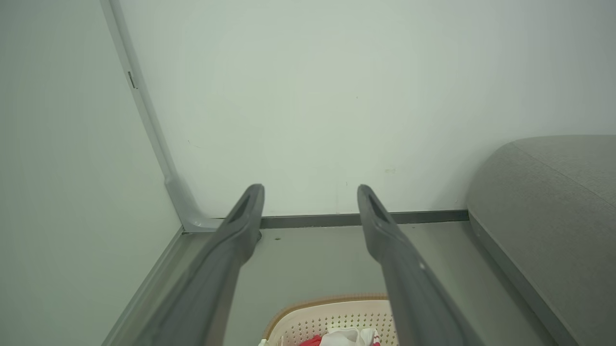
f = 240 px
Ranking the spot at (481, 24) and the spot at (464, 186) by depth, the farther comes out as the spot at (464, 186).
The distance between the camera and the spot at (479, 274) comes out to 60.9 centimetres.
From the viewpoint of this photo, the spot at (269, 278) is 62.8 centimetres away.
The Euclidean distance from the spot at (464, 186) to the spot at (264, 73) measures 65.6 centimetres.
